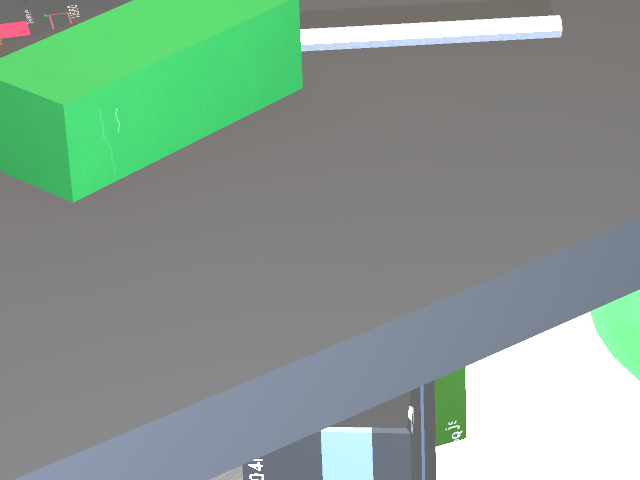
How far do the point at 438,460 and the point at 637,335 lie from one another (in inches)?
3.65

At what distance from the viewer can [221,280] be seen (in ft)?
1.442

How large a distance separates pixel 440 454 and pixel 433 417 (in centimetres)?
22.9

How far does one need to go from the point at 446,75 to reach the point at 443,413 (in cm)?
32.3

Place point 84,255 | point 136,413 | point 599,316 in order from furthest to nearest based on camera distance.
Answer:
point 599,316 → point 84,255 → point 136,413

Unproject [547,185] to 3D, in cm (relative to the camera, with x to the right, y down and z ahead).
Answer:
(4.5, -1.1, 46.8)

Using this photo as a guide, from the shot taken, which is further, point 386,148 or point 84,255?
point 386,148

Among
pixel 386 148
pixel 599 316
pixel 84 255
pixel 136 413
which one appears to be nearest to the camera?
pixel 136 413

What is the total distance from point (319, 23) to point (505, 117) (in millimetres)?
65

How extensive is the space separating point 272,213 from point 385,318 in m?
0.046

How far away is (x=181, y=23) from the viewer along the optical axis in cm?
49.1

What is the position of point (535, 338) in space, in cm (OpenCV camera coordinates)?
(8.1, 3.7, 89.0)

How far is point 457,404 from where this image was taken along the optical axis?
0.823 metres

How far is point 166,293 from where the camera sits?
43.6 cm

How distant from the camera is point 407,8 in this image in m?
0.548

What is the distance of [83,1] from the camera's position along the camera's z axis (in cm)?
99.3

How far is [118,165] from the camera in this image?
1.560ft

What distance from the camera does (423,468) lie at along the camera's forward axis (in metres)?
0.555

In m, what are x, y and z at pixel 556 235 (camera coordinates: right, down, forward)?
(0.045, -0.001, 0.450)

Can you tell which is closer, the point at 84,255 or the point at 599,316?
the point at 84,255

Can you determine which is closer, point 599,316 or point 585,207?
point 585,207

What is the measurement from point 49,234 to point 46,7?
543 millimetres

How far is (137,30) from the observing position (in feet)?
1.604
